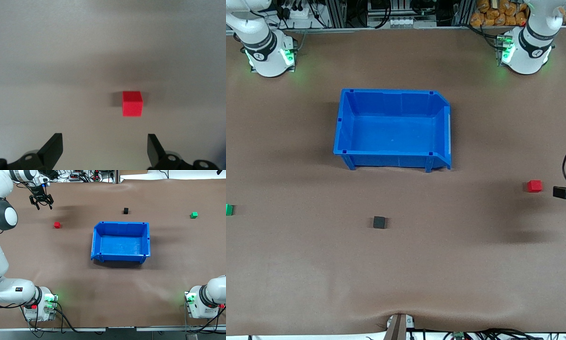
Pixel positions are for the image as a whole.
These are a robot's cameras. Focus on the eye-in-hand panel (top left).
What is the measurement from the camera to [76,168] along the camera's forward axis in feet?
1.402

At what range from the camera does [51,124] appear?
13.06 inches

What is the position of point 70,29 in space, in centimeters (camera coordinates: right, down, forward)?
(-6.6, -8.6, 22.6)

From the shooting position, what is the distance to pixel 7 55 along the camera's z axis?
248 millimetres

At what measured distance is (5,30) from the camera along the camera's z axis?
0.743ft

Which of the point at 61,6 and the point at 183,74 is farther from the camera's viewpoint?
the point at 183,74

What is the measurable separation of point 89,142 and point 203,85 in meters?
0.290

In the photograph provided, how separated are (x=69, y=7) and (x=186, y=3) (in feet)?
0.554

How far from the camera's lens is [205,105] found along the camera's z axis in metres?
0.300

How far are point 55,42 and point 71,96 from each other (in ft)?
0.356

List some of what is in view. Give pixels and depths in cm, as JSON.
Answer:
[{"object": "red cube", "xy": [132, 103], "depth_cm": 25.9}]

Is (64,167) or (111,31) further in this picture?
(64,167)

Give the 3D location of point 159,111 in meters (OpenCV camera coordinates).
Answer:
(0.100, 0.056, 0.309)

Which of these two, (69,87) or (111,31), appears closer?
(111,31)

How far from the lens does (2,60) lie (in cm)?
25.3

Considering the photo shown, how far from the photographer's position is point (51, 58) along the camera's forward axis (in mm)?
250

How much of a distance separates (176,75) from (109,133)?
201 millimetres

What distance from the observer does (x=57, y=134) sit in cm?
14.4
